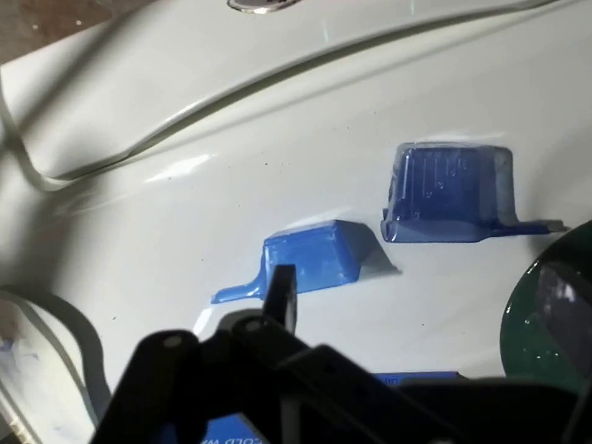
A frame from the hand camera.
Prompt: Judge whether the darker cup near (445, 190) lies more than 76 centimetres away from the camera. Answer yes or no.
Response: no

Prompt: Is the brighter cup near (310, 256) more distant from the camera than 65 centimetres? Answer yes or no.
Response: no

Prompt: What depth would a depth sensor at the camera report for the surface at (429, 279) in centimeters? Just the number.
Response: 39.2

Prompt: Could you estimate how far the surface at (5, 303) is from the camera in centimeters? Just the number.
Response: 43.7

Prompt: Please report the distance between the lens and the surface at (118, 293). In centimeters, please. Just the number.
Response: 43.9

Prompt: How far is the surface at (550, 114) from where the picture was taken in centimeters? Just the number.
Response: 33.3

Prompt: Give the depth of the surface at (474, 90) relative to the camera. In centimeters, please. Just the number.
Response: 33.7

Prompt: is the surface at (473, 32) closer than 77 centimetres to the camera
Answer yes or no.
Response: yes

